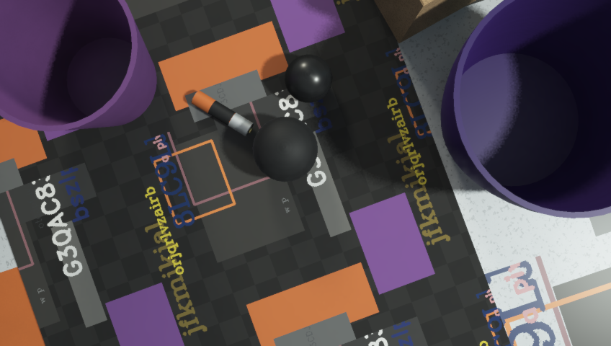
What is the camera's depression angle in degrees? 88
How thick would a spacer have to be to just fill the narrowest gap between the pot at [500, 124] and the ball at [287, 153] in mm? 80
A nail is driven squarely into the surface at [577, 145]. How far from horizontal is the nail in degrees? 14
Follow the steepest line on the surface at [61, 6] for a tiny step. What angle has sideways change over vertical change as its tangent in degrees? 8
